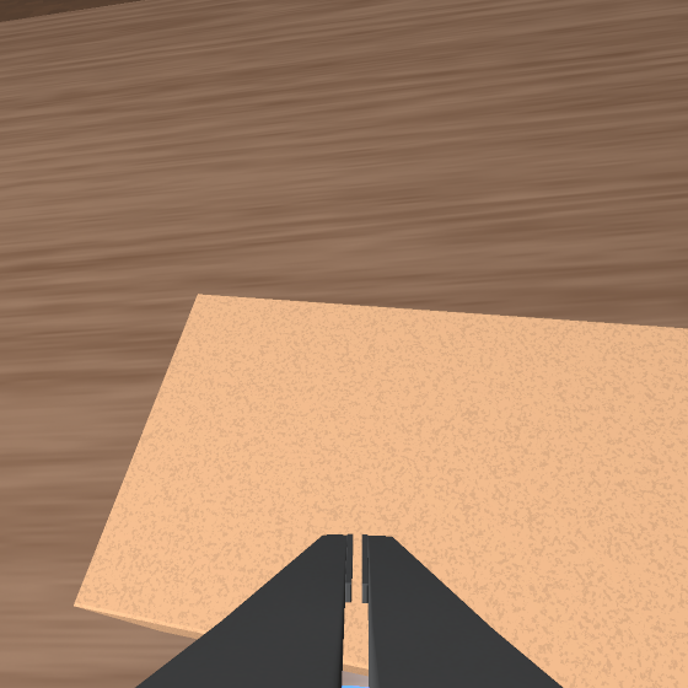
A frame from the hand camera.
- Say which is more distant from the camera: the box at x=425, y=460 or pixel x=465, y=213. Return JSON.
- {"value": "pixel x=465, y=213"}
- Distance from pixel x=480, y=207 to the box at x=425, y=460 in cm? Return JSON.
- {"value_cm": 16.9}
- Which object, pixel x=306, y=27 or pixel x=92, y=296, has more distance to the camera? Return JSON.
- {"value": "pixel x=306, y=27"}
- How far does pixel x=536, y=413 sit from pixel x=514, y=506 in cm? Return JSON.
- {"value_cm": 2.8}
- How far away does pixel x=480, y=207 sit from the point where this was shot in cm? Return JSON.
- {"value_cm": 28.9}
